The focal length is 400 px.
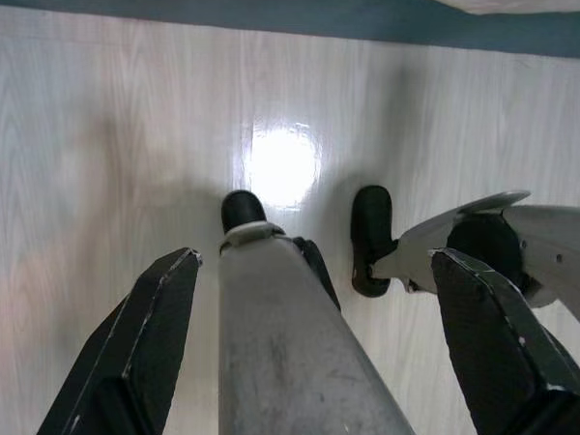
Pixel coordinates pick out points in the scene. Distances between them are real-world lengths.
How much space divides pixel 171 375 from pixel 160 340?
0.034 feet

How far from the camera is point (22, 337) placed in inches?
22.30

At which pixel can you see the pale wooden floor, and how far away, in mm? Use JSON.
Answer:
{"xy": [84, 136], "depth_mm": 553}

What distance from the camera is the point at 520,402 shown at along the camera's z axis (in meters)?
0.070

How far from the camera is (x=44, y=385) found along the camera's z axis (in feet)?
1.886

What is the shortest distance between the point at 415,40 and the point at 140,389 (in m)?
0.610

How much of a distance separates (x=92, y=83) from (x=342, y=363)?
21.95 inches

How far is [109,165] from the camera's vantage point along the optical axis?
56.1 cm

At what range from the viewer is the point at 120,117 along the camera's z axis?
1.827 feet

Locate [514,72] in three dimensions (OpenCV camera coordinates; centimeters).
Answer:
(35.3, -22.7, 61.9)

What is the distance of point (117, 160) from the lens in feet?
1.842

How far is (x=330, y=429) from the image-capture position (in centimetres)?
11.4

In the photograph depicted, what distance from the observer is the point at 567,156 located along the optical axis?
63.8 cm

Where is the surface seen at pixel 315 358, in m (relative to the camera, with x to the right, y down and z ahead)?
(0.009, 0.050, 0.140)

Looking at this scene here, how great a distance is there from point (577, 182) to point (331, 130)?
0.429 metres
